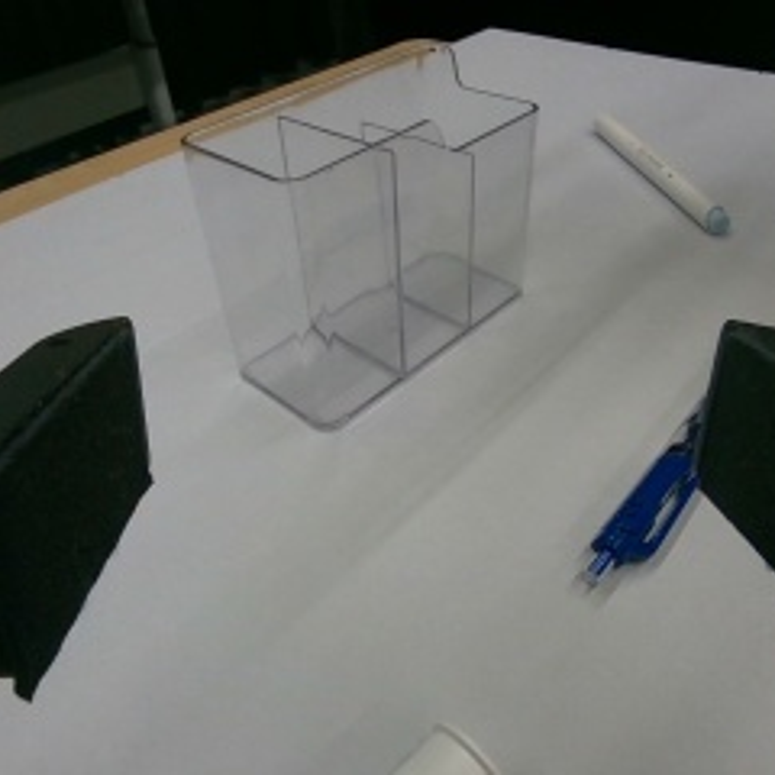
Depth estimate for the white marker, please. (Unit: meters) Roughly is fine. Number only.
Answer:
0.35
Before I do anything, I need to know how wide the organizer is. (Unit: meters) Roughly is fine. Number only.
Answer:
0.13
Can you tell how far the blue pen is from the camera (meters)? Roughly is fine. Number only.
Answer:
0.21
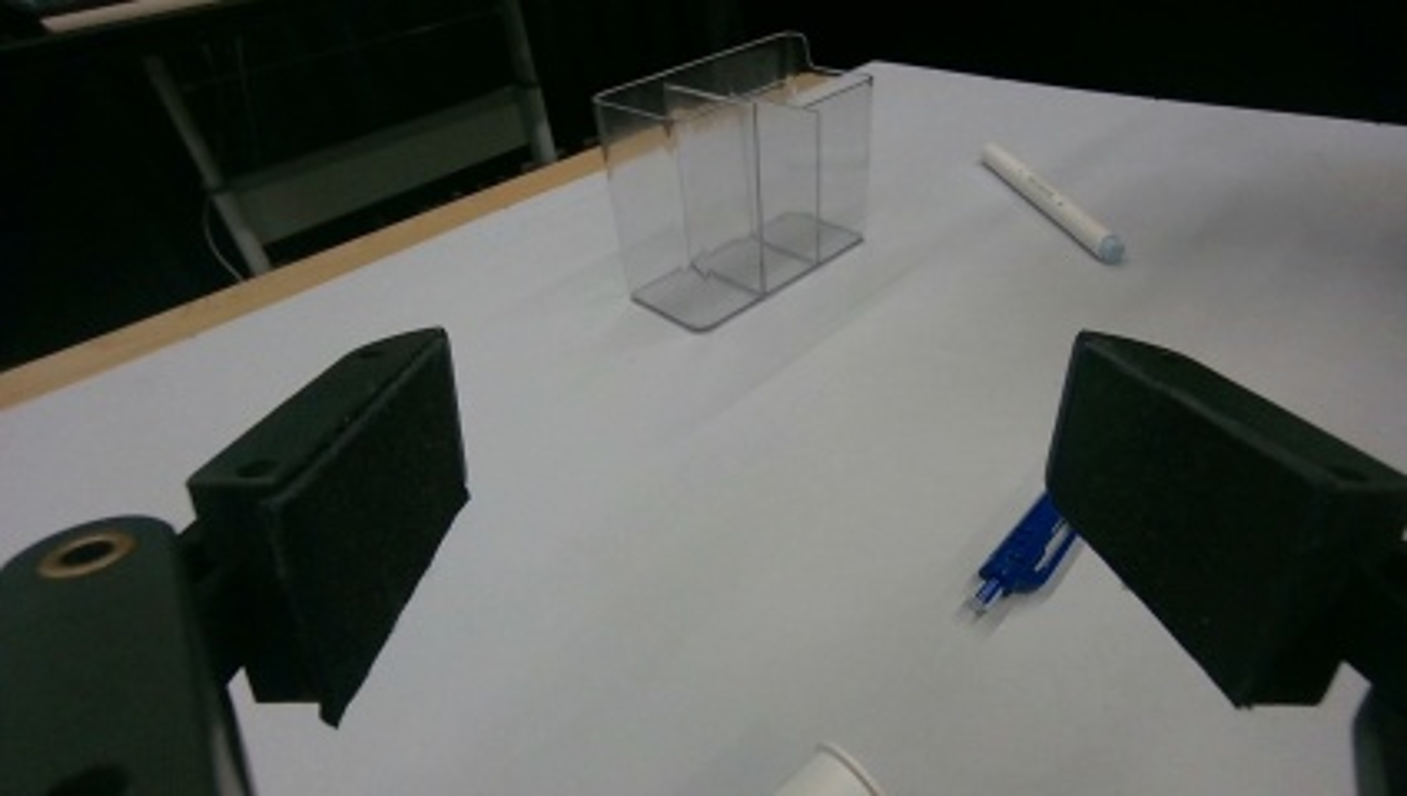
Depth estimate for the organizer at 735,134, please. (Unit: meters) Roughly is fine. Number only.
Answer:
0.30
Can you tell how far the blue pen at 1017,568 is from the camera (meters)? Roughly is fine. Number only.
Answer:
0.21
